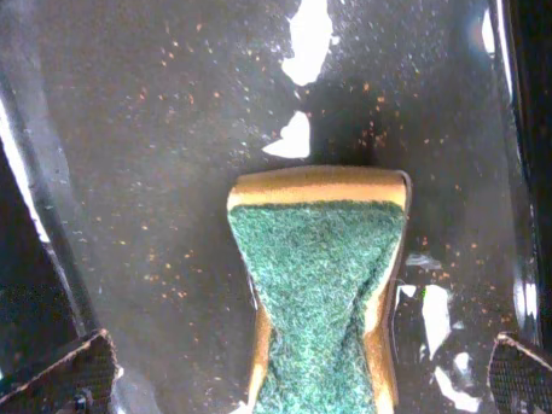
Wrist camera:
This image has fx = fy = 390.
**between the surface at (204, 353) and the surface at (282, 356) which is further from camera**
The surface at (204, 353)

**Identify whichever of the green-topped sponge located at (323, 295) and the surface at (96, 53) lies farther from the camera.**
The surface at (96, 53)

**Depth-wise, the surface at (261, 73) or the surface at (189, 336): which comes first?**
The surface at (261, 73)

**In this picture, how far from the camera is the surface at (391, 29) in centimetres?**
12.2 cm

